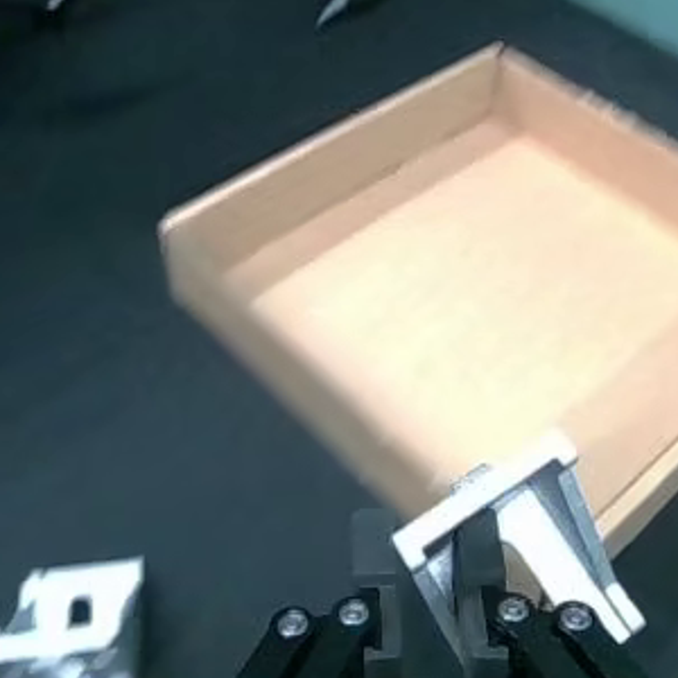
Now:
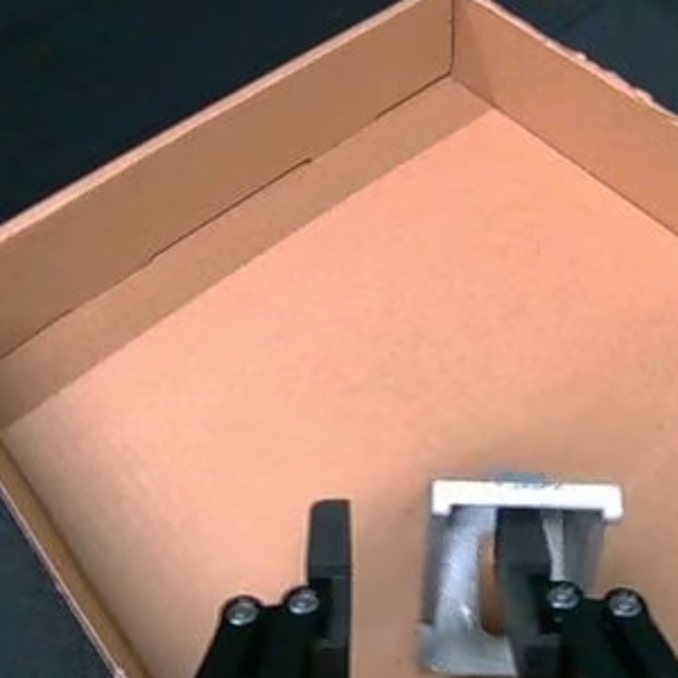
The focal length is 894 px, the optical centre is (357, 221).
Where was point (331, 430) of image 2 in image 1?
[439, 319]
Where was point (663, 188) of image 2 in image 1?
[641, 181]
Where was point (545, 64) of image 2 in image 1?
[563, 103]
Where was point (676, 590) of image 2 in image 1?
[664, 402]
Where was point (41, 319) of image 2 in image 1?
[238, 254]
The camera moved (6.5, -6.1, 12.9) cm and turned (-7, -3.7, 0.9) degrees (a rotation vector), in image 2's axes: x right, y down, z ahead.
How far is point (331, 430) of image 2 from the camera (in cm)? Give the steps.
In image 1: (439, 319)
Lens distortion: small
Corrected for the turn = (439, 319) rotated by (7, 3.7, -0.9) degrees = (498, 208)
Disparity in y = 208 - 430 = -222 px
Pixels from centre = 208 - 221 = -13 px
Depth = (focal length × move down - pixels from centre × move ahead) / disparity = (894 × (-6.1) - (-13) × 12.9) / (-222) = (-5453.4 - (-167.7)) / (-222) = -5285.7 / (-222) = 23.8 cm
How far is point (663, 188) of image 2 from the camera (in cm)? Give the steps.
In image 1: (641, 181)
Lens distortion: small
Corrected for the turn = (641, 181) rotated by (7, 3.7, -0.9) degrees = (709, 63)
Disparity in y = 63 - 188 = -125 px
Pixels from centre = 63 - 221 = -158 px
Depth = (focal length × move down - pixels from centre × move ahead) / disparity = (894 × (-6.1) - (-158) × 12.9) / (-125) = (-5453.4 - (-2038.2)) / (-125) = -3415.2 / (-125) = 27.3 cm
